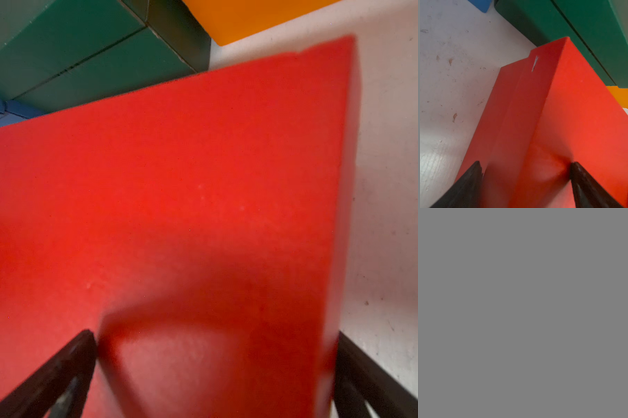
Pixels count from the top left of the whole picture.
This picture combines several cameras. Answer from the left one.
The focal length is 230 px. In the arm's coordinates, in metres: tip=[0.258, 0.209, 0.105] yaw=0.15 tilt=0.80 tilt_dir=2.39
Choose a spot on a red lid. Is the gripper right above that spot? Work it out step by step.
Red lid: pixel (159, 181)
Going straight down, the gripper lands at: (214, 342)
Error right in the picture: about -0.012 m
Error up in the picture: about 0.059 m
Picture right, in the arm's axes = (cos(yaw), sin(yaw)) = (cos(0.15), sin(0.15)) = (0.989, 0.149)
Picture up, in the arm's axes = (-sin(yaw), cos(yaw)) = (-0.149, 0.989)
Move = error right * picture right + error up * picture up = -0.012 * (0.989, 0.149) + 0.059 * (-0.149, 0.989) = (-0.021, 0.057) m
Goal = tip + move = (0.258, 0.209) + (-0.021, 0.057) = (0.237, 0.266) m
Distance to move = sqrt((-0.021)^2 + 0.057^2) = 0.061 m
Lined up (within 0.02 m)? 0.061 >= 0.02, so no
